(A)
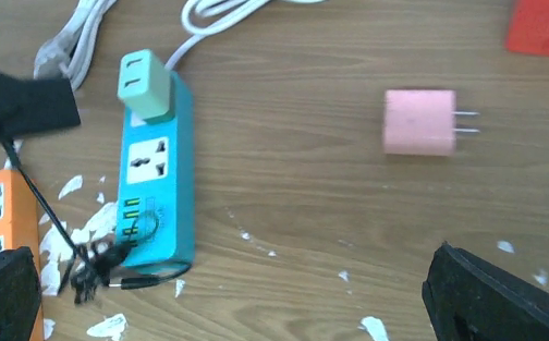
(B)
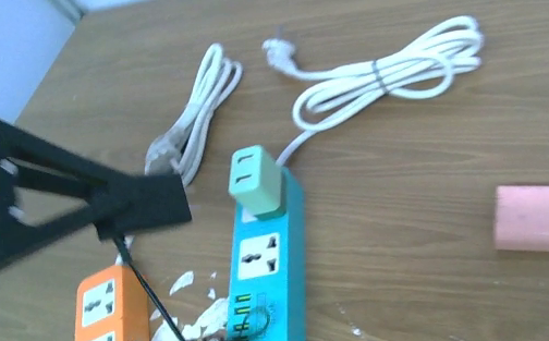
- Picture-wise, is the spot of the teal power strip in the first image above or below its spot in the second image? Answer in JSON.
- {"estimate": "above"}
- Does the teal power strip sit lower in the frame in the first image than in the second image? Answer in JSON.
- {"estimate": "no"}
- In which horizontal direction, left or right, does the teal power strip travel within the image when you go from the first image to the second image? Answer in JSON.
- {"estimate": "right"}
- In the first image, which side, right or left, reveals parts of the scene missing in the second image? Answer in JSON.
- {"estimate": "right"}
